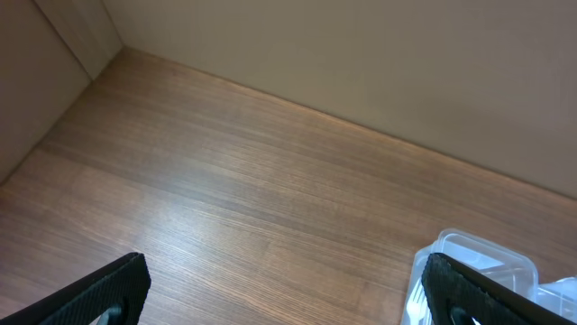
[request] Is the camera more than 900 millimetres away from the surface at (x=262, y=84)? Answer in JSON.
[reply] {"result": false}
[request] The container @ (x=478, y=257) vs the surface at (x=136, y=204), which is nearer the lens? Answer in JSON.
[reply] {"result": "container @ (x=478, y=257)"}
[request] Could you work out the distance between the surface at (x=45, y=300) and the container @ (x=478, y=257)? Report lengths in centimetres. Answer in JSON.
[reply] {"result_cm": 51.9}
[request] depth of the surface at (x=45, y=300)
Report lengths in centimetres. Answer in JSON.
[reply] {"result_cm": 6.3}
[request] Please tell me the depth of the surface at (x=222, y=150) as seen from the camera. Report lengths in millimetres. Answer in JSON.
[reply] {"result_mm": 561}
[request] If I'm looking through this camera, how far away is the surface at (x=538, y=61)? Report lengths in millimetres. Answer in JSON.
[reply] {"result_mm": 360}
